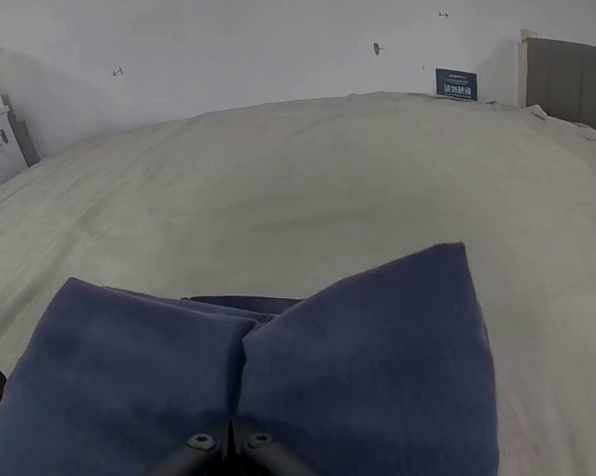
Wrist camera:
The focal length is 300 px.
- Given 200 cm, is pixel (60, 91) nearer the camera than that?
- Yes.
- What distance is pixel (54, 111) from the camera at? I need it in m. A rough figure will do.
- ~1.00 m.
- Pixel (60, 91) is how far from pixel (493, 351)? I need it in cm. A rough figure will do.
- ~157 cm.
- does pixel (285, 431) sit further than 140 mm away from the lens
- No.
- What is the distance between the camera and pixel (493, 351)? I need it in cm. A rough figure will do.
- ~14 cm.
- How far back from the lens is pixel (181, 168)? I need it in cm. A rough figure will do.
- ~38 cm.
